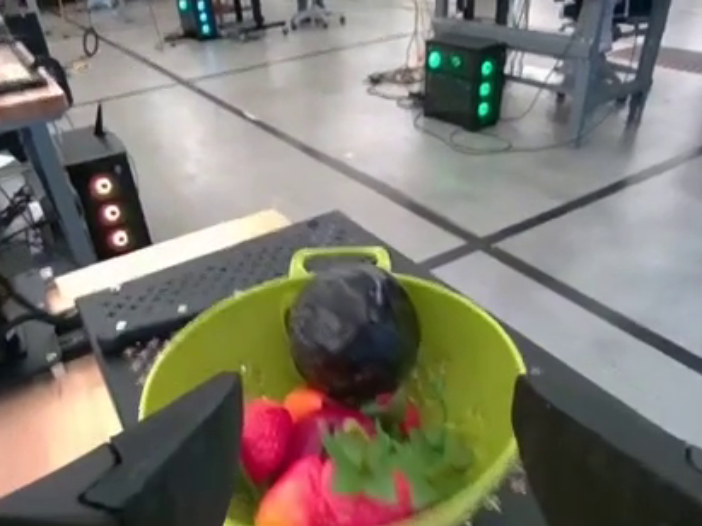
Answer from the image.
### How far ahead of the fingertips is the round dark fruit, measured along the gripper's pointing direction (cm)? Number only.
11.7

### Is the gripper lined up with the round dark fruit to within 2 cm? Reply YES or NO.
NO

